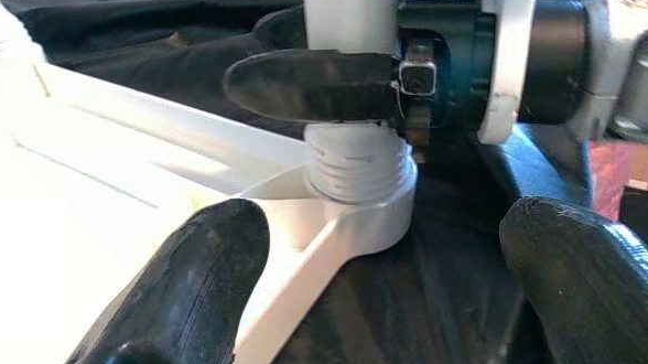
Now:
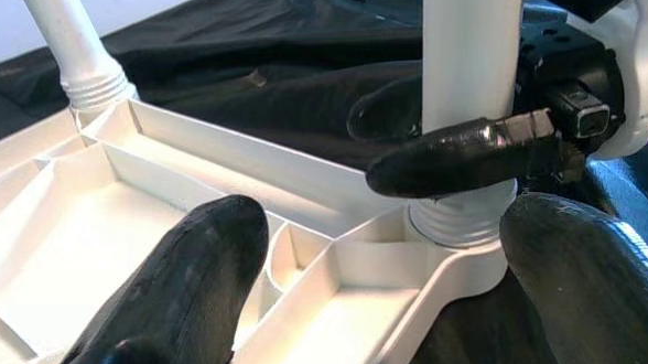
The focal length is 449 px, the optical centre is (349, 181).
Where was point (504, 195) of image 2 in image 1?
[390, 153]
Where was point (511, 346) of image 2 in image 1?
[402, 298]
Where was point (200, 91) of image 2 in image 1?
[117, 54]
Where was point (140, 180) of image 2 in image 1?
[41, 144]
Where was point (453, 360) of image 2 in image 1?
[347, 313]
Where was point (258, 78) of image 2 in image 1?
[179, 41]
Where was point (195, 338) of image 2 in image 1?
on the gripper
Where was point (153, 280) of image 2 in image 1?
on the gripper
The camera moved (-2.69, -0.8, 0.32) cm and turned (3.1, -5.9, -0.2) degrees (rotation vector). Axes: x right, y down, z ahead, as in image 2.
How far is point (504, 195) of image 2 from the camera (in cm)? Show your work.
Match in image 1: (390, 153)
Lens distortion: small
Corrected for the turn = (390, 153) rotated by (-3.1, 5.9, 0.2) degrees = (437, 177)
Parallax in x = 437 - 504 = -67 px
Pixels from centre = 437 - 349 = 88 px
Depth = (focal length × move right - pixels from centre × move ahead) / parallax = (449 × (-2.69) - 88 × 0.32) / (-67) = (-1207.81 - 28.16) / (-67) = -1235.97 / (-67) = 18.4 cm
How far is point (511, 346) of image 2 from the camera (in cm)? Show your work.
Match in image 1: (402, 298)
Lens distortion: small
Corrected for the turn = (402, 298) rotated by (-3.1, 5.9, 0.2) degrees = (450, 327)
Parallax in x = 450 - 511 = -61 px
Pixels from centre = 450 - 349 = 101 px
Depth = (focal length × move right - pixels from centre × move ahead) / parallax = (449 × (-2.69) - 101 × 0.32) / (-61) = (-1207.81 - 32.32) / (-61) = -1240.13 / (-61) = 20.3 cm
